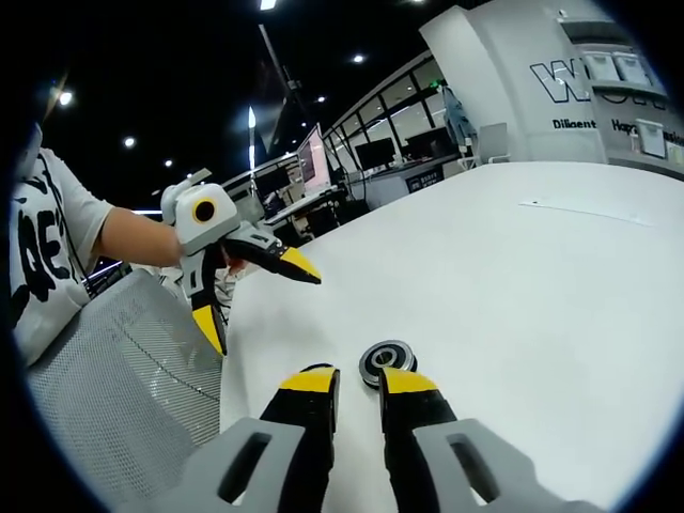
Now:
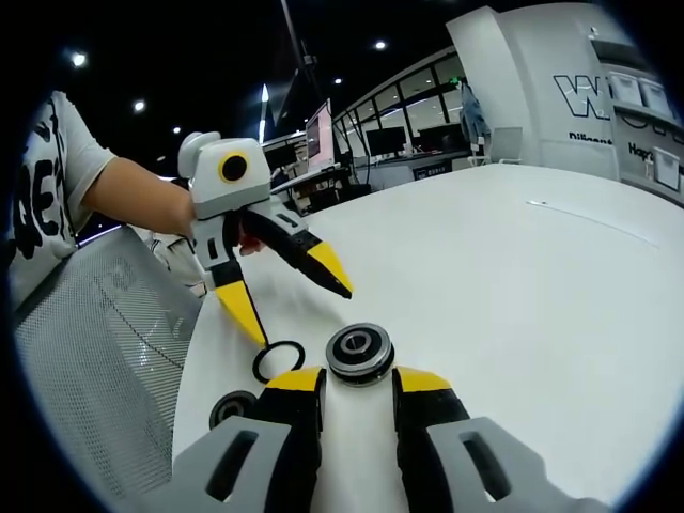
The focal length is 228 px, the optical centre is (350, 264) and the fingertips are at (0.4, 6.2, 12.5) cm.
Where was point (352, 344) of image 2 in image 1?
[380, 359]
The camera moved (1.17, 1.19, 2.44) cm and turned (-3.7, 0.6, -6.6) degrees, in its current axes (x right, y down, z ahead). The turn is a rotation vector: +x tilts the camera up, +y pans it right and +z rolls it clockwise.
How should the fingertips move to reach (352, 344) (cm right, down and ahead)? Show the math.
Same point in image 1: (380, 359)
Lens distortion: too large to triangulate
Depth by eye ~ 13.7 cm
Right of the camera ~ 0.1 cm
Down from the camera ~ 5.1 cm
Offset = (right, down, depth) - fingertips = (0.1, 5.1, 13.7) - (0.4, 6.2, 12.5) = (-0.3, -1.1, 1.2) cm
Between the fingers? maybe
